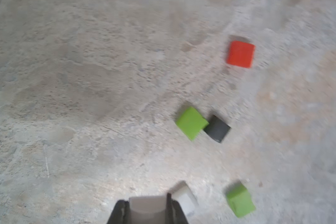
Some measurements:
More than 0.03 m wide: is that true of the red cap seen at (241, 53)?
no
